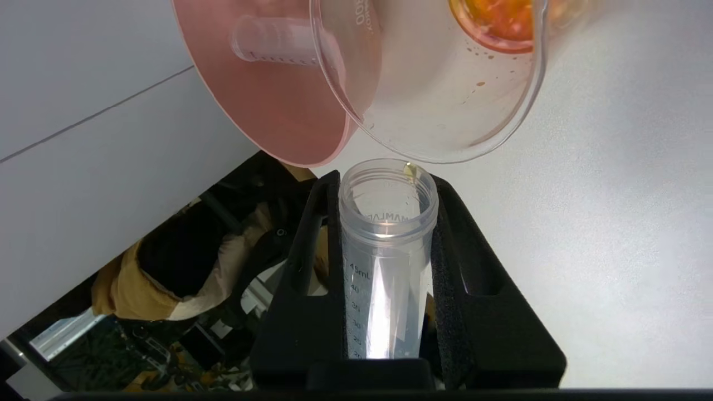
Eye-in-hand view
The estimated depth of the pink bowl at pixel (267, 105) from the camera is 285 mm.
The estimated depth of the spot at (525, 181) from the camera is 240 mm.
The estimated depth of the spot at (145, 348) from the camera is 2539 mm.
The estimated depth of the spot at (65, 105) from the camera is 311 mm.
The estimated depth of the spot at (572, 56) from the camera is 179 mm.
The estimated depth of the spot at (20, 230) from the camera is 392 mm.
